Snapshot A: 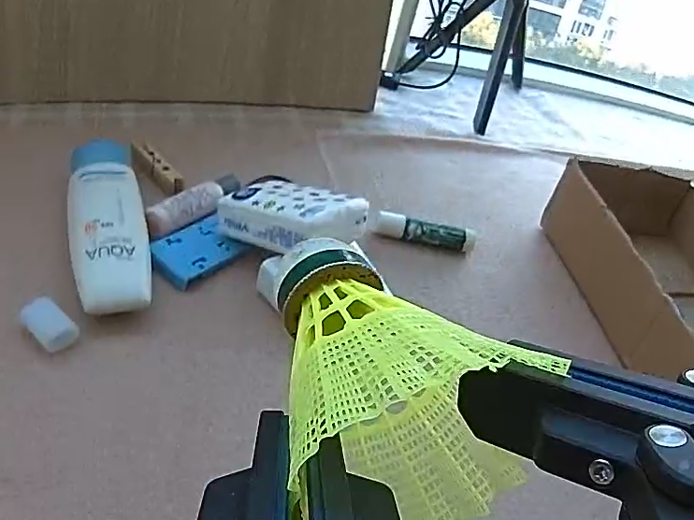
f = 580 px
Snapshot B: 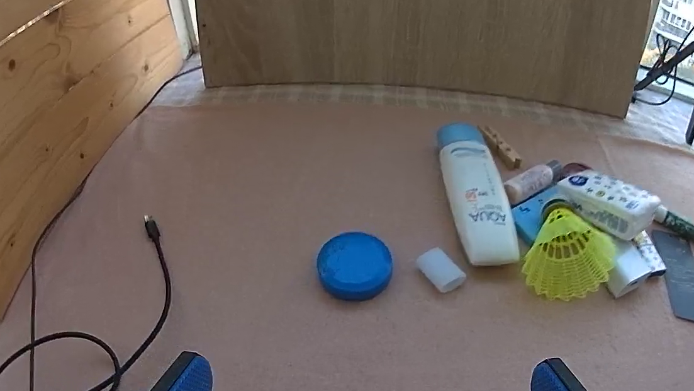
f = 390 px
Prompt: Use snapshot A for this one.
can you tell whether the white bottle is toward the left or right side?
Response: Left.

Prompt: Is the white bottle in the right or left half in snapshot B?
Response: Right.

